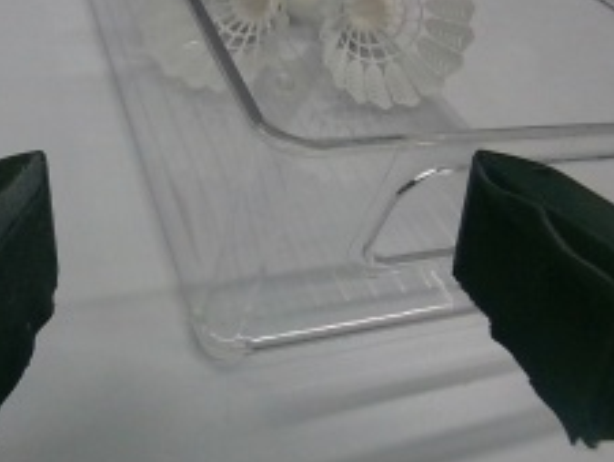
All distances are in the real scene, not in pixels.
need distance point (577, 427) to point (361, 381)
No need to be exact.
0.09 m
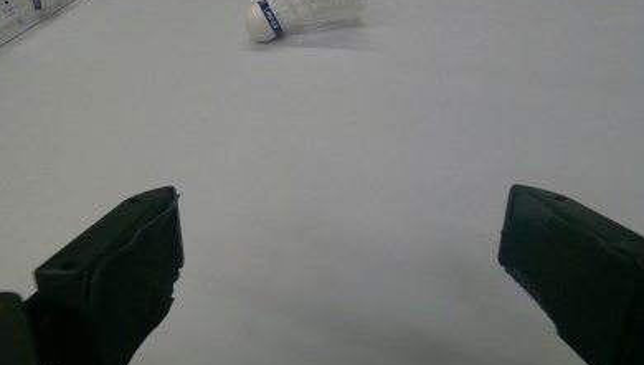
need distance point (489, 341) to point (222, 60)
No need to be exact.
0.23 m
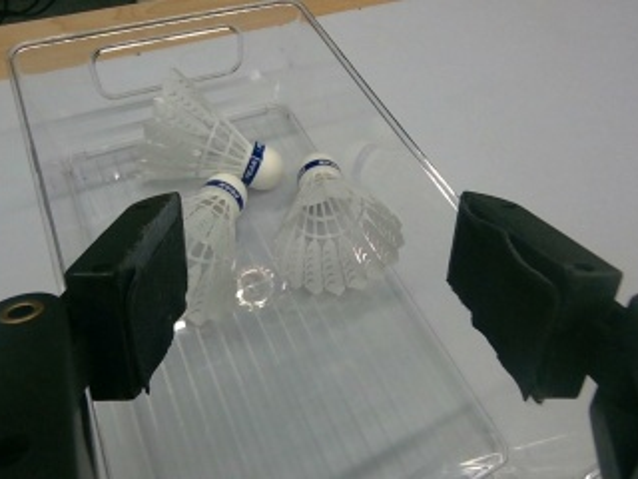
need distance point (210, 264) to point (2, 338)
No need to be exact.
0.15 m
